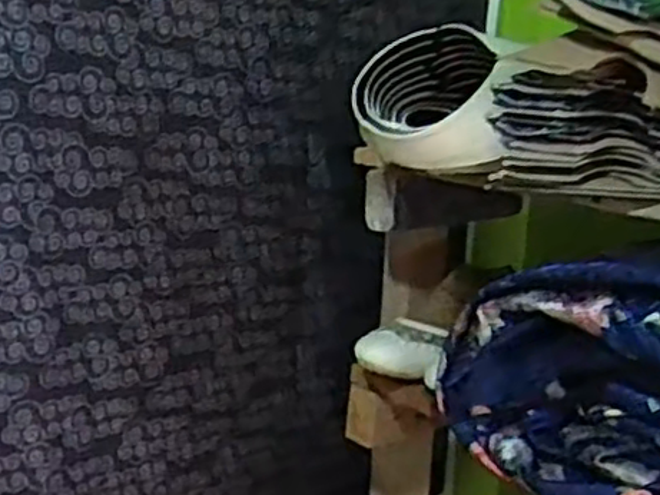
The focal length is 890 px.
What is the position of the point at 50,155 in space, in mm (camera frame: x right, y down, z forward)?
(-216, -71, 686)

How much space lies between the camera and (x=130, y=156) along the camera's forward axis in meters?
0.74

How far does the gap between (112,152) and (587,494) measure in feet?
1.47

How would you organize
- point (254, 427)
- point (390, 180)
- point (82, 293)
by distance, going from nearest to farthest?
point (82, 293), point (390, 180), point (254, 427)

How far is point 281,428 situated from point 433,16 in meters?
0.45

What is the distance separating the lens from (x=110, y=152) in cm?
72.7

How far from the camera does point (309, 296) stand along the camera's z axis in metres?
0.91

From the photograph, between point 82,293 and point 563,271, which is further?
point 82,293

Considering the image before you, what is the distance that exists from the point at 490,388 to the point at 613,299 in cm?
12.4

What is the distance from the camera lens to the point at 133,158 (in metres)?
0.74

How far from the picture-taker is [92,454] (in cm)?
76.1

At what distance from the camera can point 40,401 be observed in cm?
71.4

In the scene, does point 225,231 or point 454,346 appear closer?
point 454,346

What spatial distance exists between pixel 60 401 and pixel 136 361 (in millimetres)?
77

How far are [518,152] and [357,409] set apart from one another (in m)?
0.32

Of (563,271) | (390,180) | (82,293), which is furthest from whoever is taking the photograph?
(390,180)

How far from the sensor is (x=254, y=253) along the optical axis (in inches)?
33.77

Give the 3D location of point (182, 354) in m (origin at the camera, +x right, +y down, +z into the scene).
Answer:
(-0.136, 0.098, 0.817)

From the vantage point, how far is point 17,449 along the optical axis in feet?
2.33

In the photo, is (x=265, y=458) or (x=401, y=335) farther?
(x=265, y=458)

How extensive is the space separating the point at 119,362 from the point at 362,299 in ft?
0.90

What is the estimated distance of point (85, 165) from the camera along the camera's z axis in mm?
709

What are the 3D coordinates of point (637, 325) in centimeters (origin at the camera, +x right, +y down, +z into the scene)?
(20.8, 5.3, 60.7)
